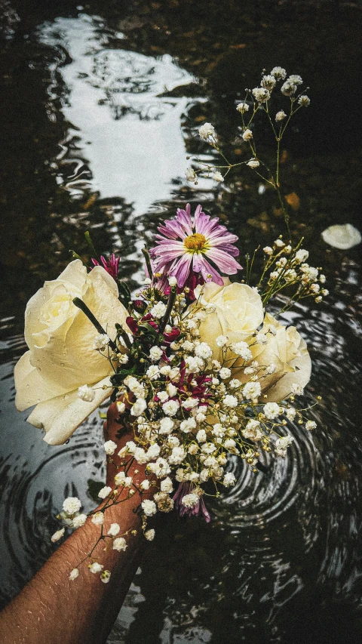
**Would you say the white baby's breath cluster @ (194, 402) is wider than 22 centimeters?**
no

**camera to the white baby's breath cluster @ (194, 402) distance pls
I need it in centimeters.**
About 44.4 centimeters.

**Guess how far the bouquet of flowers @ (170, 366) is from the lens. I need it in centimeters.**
Depth: 45.9 centimeters.

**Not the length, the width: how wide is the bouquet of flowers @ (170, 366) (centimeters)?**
The bouquet of flowers @ (170, 366): about 17.3 centimeters.

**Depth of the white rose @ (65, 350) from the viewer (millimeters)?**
It's roughly 459 millimeters from the lens.

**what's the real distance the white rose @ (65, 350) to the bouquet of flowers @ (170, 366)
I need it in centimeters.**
Close to 6.2 centimeters.

